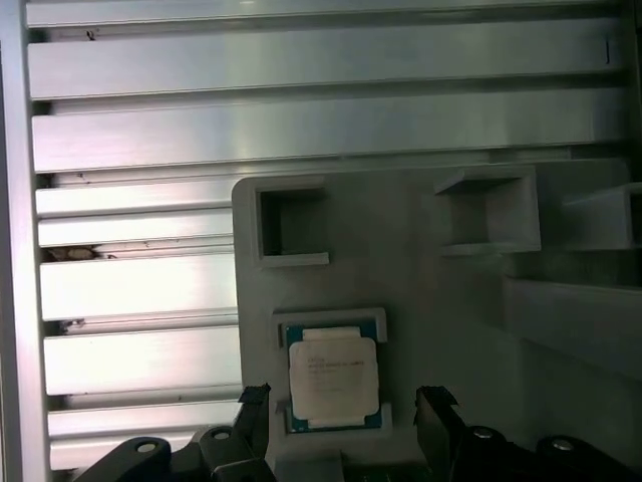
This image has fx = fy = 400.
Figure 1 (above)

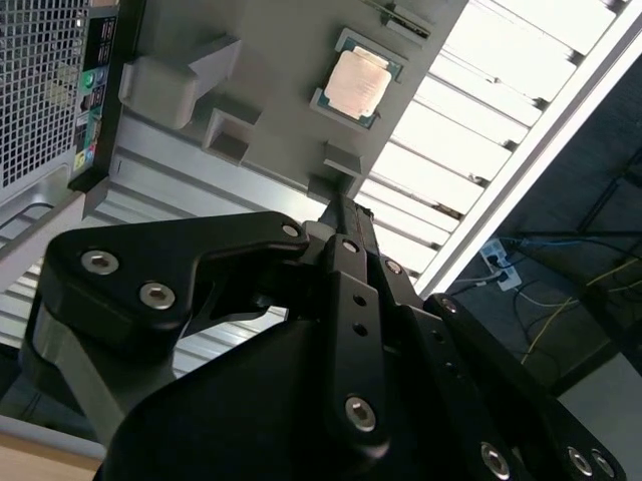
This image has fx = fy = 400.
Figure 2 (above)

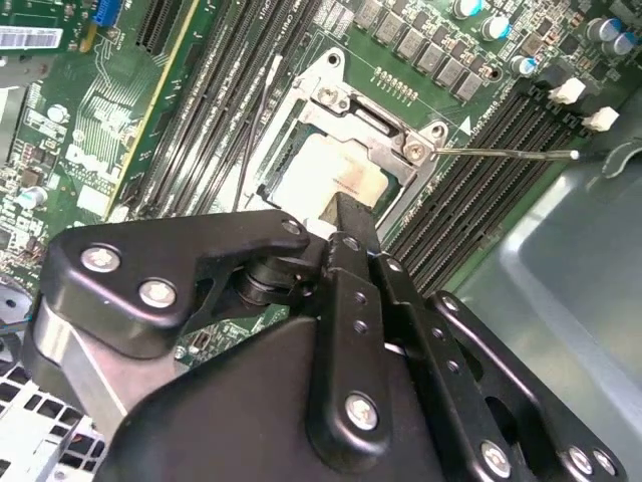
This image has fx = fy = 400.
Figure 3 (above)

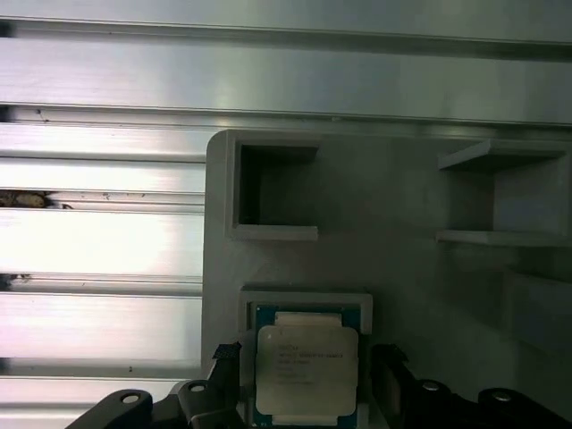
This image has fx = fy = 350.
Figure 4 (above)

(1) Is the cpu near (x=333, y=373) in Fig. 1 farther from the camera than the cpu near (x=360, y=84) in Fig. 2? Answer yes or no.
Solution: No.
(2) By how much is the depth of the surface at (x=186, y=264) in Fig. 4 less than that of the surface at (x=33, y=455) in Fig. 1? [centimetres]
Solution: 4.2 centimetres.
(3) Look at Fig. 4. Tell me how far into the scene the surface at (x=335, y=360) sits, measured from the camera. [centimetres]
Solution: About 14.9 centimetres.
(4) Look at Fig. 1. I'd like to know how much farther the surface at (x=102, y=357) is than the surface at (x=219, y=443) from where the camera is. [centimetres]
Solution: About 11.2 centimetres.
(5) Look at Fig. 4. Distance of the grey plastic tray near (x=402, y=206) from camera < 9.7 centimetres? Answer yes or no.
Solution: No.
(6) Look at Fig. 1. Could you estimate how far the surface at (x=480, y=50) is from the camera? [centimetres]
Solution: About 22.0 centimetres.
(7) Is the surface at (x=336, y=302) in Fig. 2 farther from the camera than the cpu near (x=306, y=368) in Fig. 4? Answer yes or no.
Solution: No.
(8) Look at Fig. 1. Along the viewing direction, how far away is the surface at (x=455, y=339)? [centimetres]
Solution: About 21.1 centimetres.
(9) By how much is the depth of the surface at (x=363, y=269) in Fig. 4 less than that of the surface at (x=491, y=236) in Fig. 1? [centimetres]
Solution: 4.4 centimetres.
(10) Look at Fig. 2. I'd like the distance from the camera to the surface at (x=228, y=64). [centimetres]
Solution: About 30.4 centimetres.
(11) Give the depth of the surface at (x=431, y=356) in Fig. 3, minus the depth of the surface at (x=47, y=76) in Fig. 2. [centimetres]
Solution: -16.1 centimetres.
